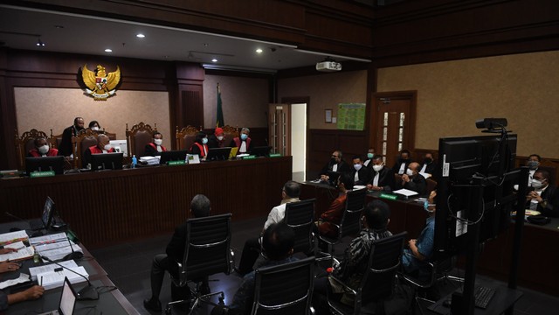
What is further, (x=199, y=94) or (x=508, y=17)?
(x=199, y=94)

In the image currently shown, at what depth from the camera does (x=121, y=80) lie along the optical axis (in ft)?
26.1

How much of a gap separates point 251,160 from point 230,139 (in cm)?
215

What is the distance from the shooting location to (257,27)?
5.33m

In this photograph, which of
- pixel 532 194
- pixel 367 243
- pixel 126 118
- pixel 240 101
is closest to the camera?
pixel 367 243

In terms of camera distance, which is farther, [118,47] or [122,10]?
[118,47]

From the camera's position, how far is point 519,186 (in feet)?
7.09

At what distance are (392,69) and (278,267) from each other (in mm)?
6442

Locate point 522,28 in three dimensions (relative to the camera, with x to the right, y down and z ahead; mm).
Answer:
(3763, -1993, 5383)

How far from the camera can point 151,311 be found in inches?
120

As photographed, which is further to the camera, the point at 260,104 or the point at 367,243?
the point at 260,104

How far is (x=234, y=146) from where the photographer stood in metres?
7.55

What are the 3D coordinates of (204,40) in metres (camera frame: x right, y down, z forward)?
(-1.27, -1.98, 5.92)

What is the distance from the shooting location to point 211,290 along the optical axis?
3.41 metres

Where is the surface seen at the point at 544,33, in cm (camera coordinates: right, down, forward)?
(397, -185, 521)

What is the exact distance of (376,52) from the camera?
7340mm

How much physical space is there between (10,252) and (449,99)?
6651 millimetres

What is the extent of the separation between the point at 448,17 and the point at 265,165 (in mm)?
4162

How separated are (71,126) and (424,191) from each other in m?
6.63

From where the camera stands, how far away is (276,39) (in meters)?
5.61

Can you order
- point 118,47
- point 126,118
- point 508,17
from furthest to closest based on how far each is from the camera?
point 126,118
point 118,47
point 508,17

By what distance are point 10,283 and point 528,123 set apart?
6.70 meters

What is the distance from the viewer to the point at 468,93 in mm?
6184
